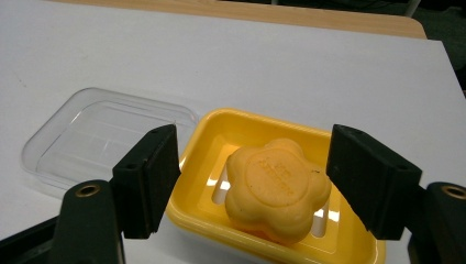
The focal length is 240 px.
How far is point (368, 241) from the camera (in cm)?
13.0
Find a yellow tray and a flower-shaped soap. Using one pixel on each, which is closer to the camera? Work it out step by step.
Yellow tray: at (232, 129), depth ≈ 19.1 cm
Flower-shaped soap: at (278, 190), depth ≈ 13.4 cm
Comparison: 13.4 < 19.1
Answer: flower-shaped soap
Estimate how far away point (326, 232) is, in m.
0.16
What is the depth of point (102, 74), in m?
0.27
